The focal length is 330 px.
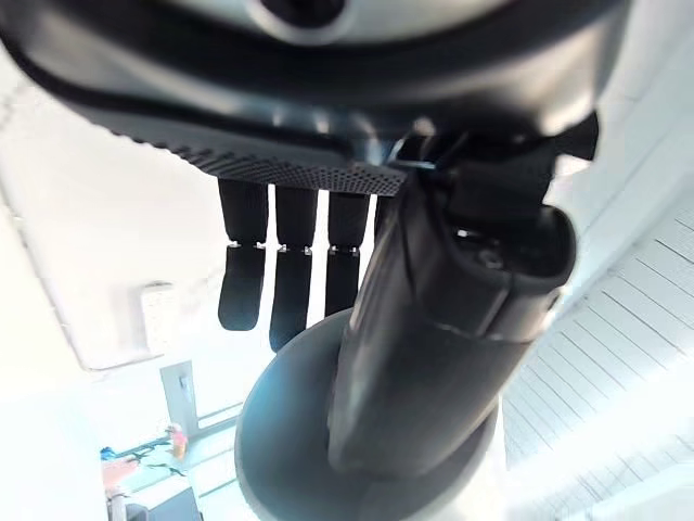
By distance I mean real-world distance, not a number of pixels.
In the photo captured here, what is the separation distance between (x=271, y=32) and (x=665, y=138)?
140.7cm

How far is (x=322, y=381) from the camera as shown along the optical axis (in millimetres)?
93

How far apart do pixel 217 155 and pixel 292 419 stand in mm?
65

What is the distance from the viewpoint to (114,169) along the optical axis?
555mm

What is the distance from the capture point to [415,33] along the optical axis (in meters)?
0.040

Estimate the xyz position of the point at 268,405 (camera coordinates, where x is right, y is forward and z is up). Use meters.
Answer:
(-0.025, 0.087, -0.035)

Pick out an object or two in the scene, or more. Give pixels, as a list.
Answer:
- grey plate [283,457]

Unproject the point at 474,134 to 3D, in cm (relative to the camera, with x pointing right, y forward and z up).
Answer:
(1.7, 5.1, 2.1)

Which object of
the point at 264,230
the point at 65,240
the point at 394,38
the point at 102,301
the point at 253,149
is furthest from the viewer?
the point at 102,301

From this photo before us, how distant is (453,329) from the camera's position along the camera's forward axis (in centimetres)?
4.9

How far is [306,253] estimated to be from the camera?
148 millimetres

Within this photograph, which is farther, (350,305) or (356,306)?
(350,305)

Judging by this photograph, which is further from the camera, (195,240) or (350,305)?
(195,240)

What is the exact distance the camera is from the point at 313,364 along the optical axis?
0.319 feet

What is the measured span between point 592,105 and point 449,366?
0.148ft

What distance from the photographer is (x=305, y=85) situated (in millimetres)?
46

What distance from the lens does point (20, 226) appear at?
1.787 ft

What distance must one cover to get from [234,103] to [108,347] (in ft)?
3.225
